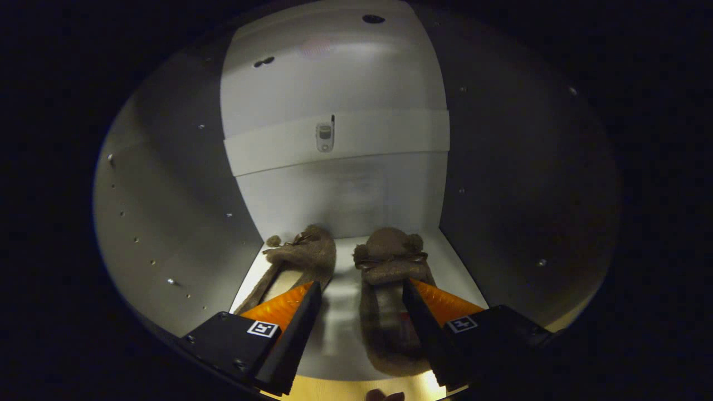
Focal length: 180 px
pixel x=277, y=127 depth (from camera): 217 mm.
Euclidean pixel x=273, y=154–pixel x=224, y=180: 94 mm.
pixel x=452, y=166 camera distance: 244 mm.
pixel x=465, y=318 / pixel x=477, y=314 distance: 8 mm.
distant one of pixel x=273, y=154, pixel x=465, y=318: Pixel x=273, y=154.
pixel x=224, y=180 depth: 224 mm.
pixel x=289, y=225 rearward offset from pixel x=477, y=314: 244 mm.
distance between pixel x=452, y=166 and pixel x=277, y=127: 264 mm.
